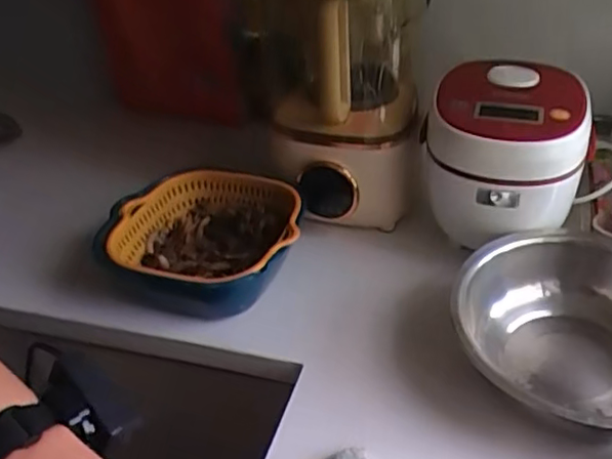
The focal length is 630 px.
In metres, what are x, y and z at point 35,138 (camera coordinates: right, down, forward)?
(-0.575, -0.196, 1.388)

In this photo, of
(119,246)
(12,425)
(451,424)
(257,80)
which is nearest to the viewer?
(12,425)

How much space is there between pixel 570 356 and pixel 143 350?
0.533m

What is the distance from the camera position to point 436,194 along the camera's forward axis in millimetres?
818

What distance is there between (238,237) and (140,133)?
0.525 metres

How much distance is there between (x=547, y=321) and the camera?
782 mm

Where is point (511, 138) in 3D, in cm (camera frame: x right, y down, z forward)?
(24.1, -10.7, 72.4)

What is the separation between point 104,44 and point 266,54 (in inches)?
18.10

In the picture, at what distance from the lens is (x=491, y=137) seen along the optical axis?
72.4 centimetres

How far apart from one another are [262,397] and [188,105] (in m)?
0.616

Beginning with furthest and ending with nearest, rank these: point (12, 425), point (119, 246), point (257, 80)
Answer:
point (257, 80), point (119, 246), point (12, 425)

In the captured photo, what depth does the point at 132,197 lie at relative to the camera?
0.893 m

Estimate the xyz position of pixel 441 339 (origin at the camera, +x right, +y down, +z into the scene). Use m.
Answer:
(0.171, 0.138, 0.791)

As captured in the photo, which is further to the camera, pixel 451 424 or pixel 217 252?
pixel 217 252

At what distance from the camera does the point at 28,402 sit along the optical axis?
427 millimetres

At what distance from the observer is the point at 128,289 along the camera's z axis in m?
0.852

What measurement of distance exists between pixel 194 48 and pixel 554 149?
0.615 metres

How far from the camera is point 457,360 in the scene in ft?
2.533

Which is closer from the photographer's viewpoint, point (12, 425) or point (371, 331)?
point (12, 425)

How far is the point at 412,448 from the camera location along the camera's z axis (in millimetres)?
741

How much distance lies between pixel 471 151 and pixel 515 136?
54mm

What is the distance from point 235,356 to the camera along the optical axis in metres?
0.783

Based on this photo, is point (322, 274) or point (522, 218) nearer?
point (522, 218)
